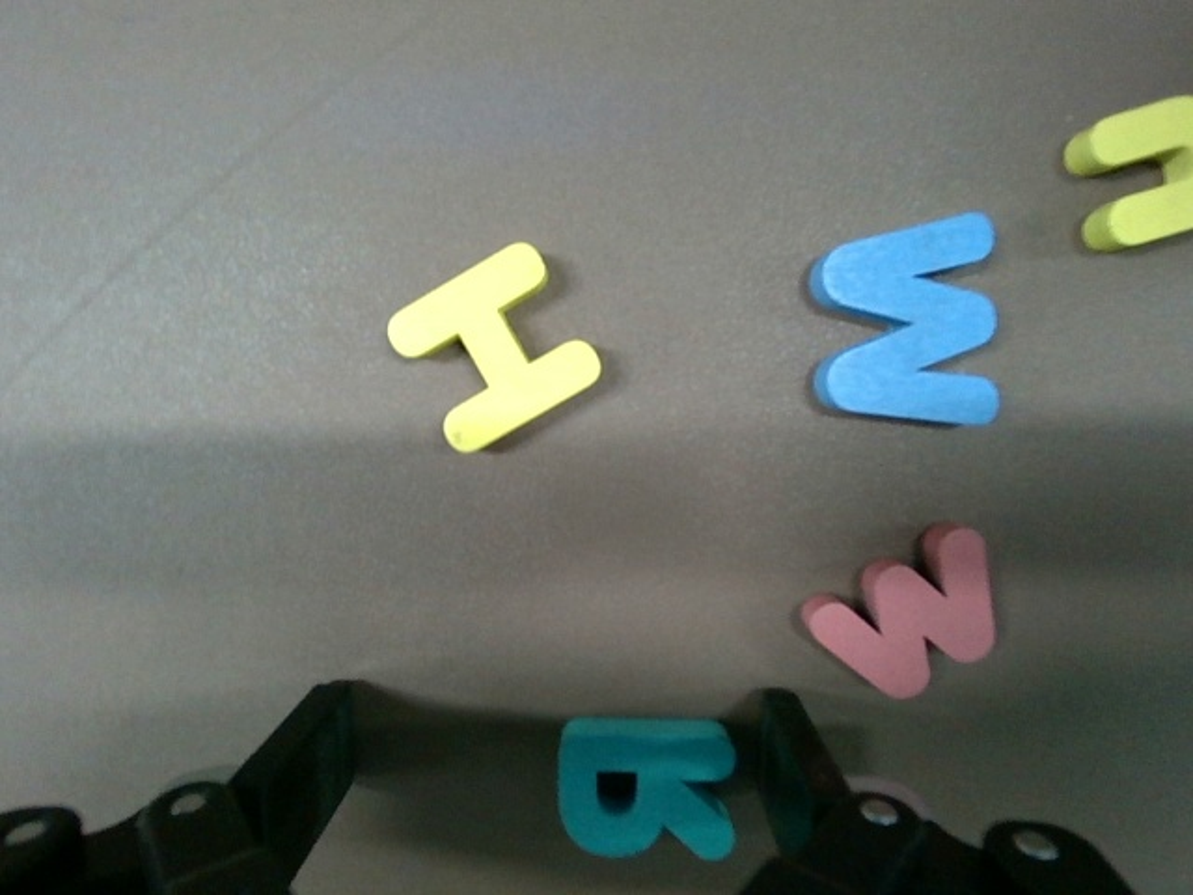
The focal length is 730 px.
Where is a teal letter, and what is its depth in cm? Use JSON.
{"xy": [644, 784], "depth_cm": 13.5}
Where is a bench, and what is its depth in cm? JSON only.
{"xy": [224, 185], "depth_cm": 13.6}
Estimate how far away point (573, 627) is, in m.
0.14
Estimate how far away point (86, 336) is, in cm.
13.9
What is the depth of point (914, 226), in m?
0.14
